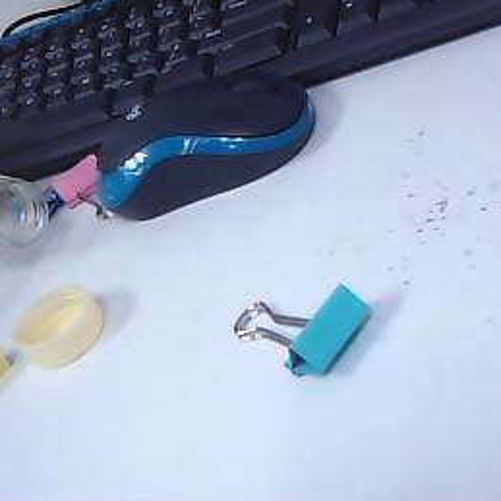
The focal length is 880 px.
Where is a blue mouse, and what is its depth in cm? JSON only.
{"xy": [207, 138], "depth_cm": 34.2}
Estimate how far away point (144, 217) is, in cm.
36.5
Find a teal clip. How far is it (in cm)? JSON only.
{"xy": [341, 318], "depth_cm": 24.9}
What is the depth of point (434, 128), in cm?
31.9
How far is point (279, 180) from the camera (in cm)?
34.3
